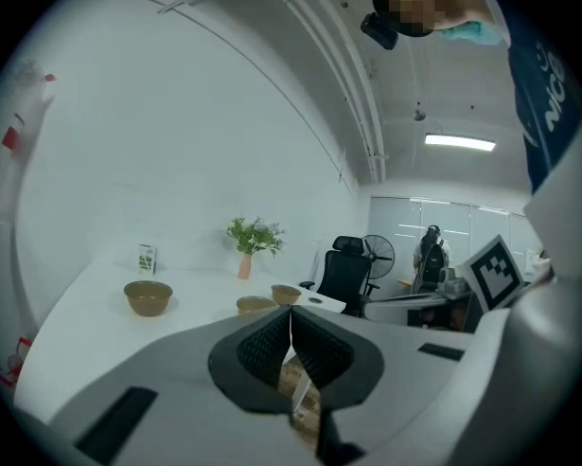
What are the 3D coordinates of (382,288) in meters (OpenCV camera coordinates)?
(1.911, 1.149, 2.569)

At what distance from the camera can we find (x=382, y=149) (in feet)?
6.447

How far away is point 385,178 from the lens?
115.85 inches

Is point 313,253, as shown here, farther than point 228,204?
Yes

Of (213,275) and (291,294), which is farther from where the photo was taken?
(213,275)

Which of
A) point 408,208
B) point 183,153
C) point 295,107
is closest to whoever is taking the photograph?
point 183,153

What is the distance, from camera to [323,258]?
1831mm

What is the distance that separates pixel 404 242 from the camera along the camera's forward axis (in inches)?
100.75

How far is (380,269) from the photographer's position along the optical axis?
2269 mm

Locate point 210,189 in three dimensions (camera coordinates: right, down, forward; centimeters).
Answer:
(-39.7, -21.5, 63.5)

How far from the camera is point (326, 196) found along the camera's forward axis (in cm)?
170.1

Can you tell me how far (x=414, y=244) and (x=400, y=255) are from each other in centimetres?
37.9

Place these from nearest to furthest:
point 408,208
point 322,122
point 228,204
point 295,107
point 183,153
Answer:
point 183,153, point 228,204, point 295,107, point 322,122, point 408,208

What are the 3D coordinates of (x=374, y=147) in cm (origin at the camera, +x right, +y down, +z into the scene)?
(143.2, -147.3, 204.3)

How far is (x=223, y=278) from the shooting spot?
611mm

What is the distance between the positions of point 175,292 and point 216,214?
42.9 cm

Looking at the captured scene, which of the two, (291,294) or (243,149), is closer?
(291,294)

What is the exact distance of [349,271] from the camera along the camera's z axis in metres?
1.500

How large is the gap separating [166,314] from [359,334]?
15.40 inches

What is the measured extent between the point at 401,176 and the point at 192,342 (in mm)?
4014

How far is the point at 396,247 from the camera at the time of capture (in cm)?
263.2

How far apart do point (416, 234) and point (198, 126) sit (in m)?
3.686

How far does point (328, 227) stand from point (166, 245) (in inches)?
67.94
